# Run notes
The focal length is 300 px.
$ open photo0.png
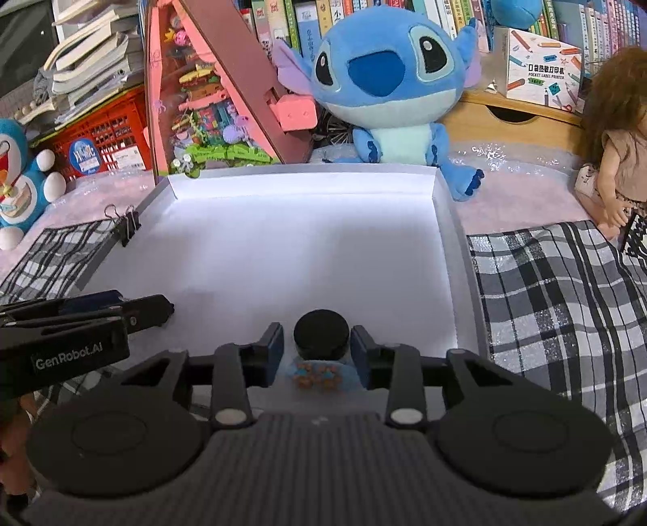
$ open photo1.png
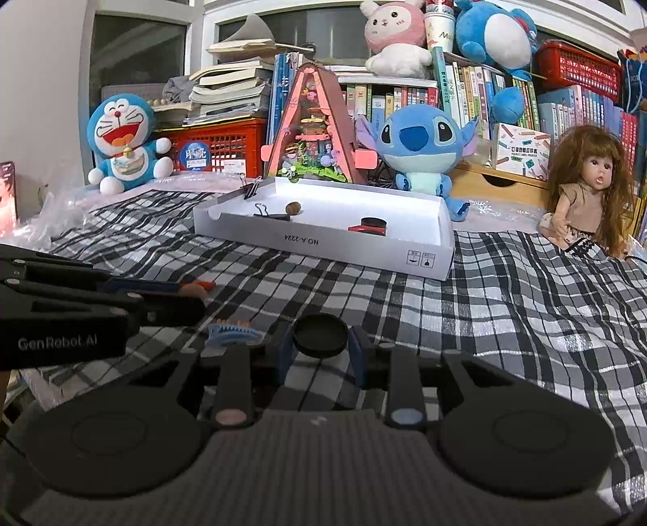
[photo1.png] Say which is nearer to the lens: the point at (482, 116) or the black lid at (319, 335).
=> the black lid at (319, 335)
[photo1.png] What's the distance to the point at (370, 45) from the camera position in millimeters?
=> 596 mm
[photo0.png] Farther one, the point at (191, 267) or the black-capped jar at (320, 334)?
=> the point at (191, 267)
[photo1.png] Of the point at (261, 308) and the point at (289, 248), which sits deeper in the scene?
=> the point at (289, 248)
